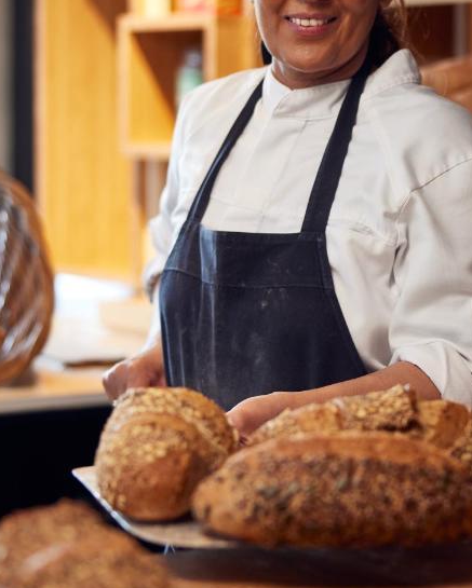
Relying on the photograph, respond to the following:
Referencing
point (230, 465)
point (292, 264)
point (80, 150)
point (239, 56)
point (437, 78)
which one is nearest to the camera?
point (230, 465)

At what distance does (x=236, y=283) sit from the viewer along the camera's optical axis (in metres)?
1.69

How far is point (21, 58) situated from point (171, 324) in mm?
3689

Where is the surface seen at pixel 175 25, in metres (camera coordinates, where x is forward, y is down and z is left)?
(3.71, -0.70, 0.16)

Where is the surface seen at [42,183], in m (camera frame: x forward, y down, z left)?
(4.49, -0.34, 0.60)

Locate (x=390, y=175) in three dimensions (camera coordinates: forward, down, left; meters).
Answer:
(1.59, -0.13, -0.17)

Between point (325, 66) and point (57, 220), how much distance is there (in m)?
2.89

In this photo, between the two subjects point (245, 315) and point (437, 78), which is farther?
point (437, 78)

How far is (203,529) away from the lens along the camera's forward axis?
1.07 m

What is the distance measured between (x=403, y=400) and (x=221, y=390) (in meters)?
0.58

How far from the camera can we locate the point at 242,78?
1934 mm

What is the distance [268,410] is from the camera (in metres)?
1.32

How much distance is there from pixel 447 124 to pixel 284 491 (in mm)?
716

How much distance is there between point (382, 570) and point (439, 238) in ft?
1.72

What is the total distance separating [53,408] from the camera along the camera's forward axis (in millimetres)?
2517

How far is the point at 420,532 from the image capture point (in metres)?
1.02

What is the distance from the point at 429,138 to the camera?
5.24 ft

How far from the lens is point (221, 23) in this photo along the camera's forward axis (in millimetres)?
3590

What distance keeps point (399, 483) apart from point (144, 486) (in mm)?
192

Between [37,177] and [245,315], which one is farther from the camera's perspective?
[37,177]

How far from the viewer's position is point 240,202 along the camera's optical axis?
173 cm

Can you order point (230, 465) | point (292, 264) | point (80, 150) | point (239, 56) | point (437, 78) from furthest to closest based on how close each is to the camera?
point (80, 150) → point (239, 56) → point (437, 78) → point (292, 264) → point (230, 465)

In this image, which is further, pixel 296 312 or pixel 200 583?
pixel 296 312
